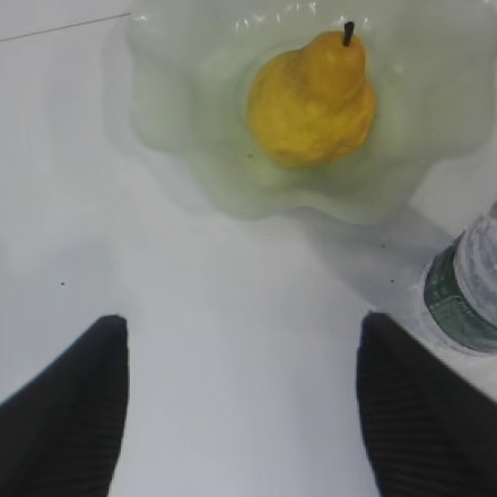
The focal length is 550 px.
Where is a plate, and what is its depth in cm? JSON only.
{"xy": [174, 102], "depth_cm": 34.6}
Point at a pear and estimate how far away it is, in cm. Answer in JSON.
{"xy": [311, 97], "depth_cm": 29.6}
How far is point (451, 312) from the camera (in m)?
0.260
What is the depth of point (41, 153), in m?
0.372
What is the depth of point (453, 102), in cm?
32.7
